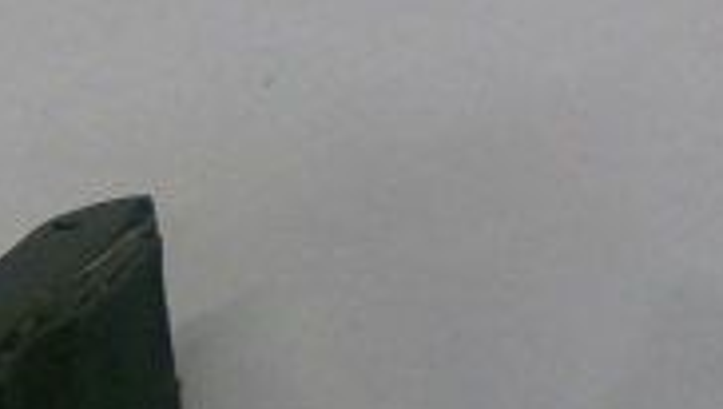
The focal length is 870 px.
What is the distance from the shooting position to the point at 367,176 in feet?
0.403

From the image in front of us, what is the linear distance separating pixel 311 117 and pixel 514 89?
0.031 metres

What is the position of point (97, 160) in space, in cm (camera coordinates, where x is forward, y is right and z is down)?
(12.8, -3.7, -0.6)

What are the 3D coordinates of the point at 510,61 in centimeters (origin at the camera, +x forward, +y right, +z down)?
(13.6, 2.4, -2.2)

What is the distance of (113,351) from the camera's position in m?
0.079

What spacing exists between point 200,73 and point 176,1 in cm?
1.8

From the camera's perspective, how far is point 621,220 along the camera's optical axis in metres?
0.115

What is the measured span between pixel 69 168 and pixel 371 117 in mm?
44

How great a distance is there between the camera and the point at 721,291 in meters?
0.107

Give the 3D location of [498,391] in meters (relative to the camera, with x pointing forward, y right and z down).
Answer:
(0.101, 0.016, 0.022)

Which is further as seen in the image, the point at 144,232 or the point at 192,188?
the point at 192,188

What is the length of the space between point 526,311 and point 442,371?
0.044 ft

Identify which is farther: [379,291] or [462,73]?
[462,73]

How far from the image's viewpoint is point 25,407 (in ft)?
0.212

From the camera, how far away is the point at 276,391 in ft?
0.337

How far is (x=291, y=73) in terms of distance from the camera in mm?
137

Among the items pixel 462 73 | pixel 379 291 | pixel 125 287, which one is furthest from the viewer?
pixel 462 73

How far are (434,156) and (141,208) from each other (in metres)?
0.048

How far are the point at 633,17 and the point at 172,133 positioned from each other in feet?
0.248

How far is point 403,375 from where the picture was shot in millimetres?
103

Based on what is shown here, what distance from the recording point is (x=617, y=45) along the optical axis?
137mm

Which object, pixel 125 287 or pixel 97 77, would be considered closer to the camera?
pixel 125 287

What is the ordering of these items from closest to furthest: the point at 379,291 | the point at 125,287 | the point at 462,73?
the point at 125,287 → the point at 379,291 → the point at 462,73
